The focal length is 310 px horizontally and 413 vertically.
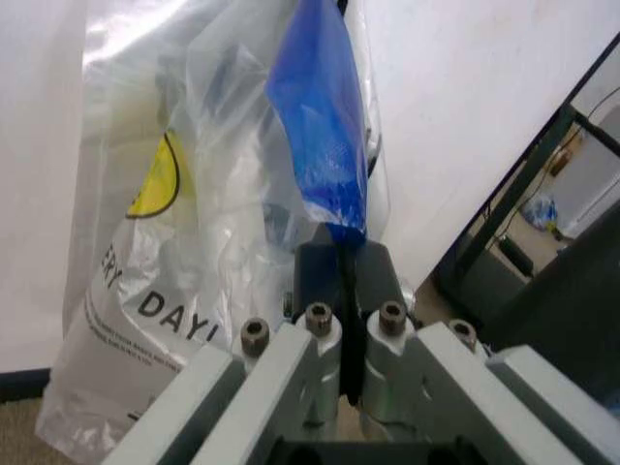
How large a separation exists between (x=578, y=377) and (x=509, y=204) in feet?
1.781

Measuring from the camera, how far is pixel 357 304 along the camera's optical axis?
0.093m

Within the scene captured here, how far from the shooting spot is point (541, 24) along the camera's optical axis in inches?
16.23

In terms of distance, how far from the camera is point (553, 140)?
96.3 centimetres

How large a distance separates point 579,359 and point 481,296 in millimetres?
543

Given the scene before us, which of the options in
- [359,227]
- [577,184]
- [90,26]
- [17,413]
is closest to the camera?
[359,227]

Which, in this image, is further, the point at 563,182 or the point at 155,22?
the point at 563,182

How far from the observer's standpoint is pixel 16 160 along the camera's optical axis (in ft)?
0.924

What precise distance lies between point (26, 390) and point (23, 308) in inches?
5.60

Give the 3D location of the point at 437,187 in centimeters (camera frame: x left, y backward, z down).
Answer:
(-22.3, -54.2, -6.2)

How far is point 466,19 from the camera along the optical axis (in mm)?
368

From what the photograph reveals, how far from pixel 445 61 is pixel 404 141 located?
0.300ft

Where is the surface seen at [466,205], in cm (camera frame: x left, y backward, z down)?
(-30.8, -61.1, -4.3)

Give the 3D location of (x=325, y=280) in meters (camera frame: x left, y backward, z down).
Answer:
(-0.005, -0.101, 0.011)

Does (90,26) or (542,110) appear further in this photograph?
(542,110)

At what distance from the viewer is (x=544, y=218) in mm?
2114

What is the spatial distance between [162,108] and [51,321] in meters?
0.312

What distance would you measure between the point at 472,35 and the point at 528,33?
3.83 inches

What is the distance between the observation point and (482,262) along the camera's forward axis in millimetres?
1287

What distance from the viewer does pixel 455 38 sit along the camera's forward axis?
1.237 ft

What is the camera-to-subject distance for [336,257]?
0.110 meters

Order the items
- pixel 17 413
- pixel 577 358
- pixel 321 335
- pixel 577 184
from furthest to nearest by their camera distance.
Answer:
1. pixel 577 184
2. pixel 577 358
3. pixel 17 413
4. pixel 321 335

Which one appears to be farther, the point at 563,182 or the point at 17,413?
the point at 563,182
